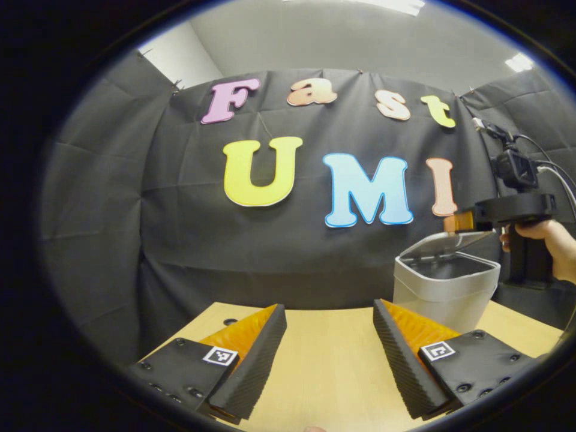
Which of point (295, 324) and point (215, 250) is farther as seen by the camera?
point (215, 250)

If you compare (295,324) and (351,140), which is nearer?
(295,324)

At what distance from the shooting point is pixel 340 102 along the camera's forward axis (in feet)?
2.677

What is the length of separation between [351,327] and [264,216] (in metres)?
0.590

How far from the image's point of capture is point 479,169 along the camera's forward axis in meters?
0.670

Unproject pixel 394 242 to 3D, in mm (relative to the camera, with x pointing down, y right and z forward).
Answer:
(129, 449, 716)

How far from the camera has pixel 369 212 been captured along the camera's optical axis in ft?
2.439

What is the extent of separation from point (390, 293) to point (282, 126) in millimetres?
1002

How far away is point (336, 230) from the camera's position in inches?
29.51

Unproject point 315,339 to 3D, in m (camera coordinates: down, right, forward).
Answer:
(0.428, 0.068, 0.470)

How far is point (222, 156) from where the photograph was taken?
0.859 metres

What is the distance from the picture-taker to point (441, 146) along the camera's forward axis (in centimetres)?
73.7

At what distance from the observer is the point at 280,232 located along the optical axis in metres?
0.779

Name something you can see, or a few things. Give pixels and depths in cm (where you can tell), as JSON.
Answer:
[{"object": "garbage bin", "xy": [446, 288]}, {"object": "black booth wall", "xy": [296, 252], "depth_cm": 76.0}, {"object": "worktop", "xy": [326, 360], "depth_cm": 35.9}]

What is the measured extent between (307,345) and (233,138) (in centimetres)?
101.2

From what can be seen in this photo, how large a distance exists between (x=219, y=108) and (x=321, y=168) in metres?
0.743

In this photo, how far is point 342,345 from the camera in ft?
1.373

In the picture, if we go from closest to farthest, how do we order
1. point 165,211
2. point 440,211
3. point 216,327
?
point 216,327 < point 440,211 < point 165,211
